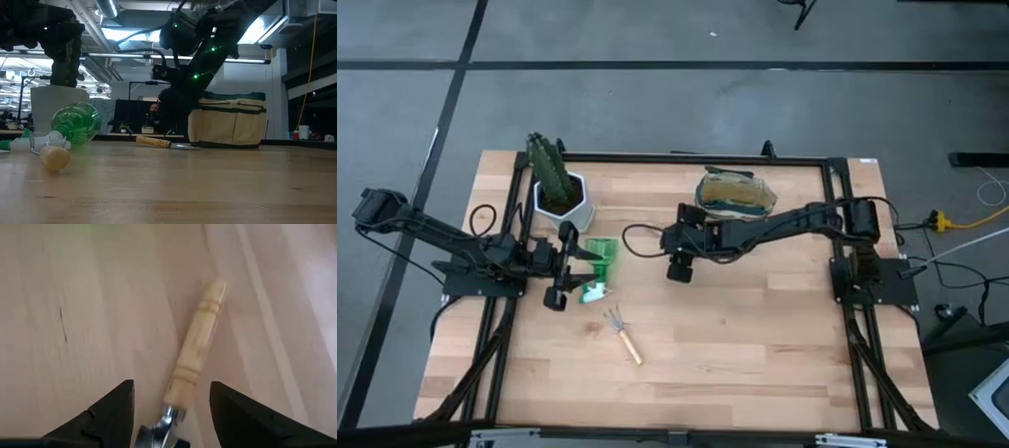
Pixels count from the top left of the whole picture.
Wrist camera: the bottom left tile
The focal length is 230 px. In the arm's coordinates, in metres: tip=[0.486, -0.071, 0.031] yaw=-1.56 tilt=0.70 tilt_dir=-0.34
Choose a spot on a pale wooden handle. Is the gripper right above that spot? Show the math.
Pale wooden handle: at (191, 360)
Going straight down, the gripper lands at: (151, 399)
Offset right in the picture ≈ 0.024 m
Offset up in the picture ≈ 0.025 m
Picture right, in the arm's axes = (cos(yaw), sin(yaw)) = (cos(-1.56), sin(-1.56)) = (0.011, -1.000)
Picture up, in the arm's axes = (-sin(yaw), cos(yaw)) = (1.000, 0.011)
Move = offset right * picture right + offset up * picture up = 0.024 * (0.011, -1.000) + 0.025 * (1.000, 0.011) = (0.025, -0.024) m
Goal = tip + move = (0.486, -0.071) + (0.025, -0.024) = (0.511, -0.095) m
Length of the move = sqrt(0.025^2 + (-0.024)^2) = 0.035 m
Lined up (within 0.02 m)? 0.035 >= 0.02, so no
